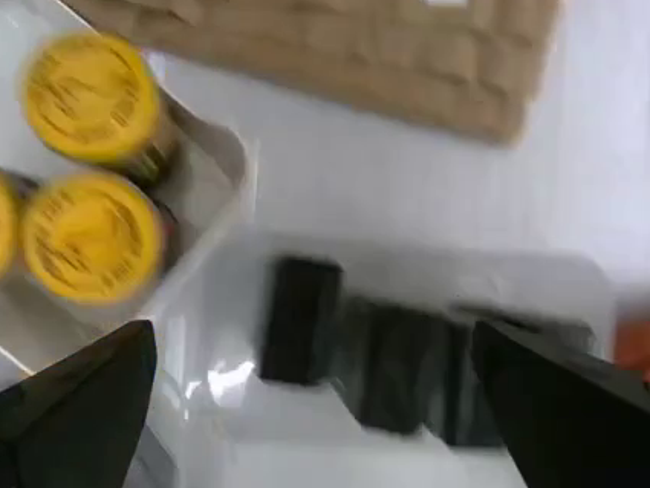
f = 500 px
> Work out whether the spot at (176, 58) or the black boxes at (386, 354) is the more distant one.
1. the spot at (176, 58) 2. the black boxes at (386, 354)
1
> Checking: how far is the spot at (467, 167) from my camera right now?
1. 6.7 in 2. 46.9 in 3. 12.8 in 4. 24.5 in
3
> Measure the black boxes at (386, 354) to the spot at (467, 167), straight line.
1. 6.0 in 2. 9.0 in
1
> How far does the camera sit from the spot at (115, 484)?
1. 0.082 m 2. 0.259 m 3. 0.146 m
1
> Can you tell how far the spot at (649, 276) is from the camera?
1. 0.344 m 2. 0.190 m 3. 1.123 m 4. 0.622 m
1
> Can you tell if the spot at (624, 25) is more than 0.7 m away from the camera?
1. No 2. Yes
1
